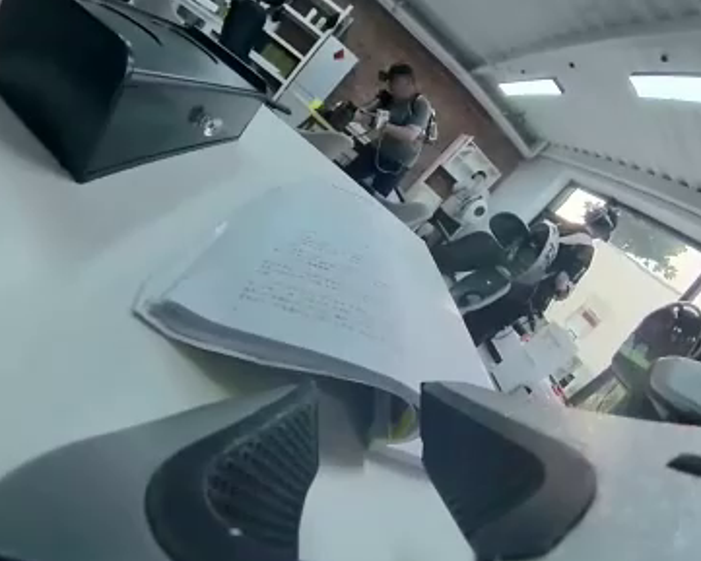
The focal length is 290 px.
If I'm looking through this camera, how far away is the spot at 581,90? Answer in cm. Close to 219.1 cm.
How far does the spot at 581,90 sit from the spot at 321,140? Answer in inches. I'd say 120.2 in.
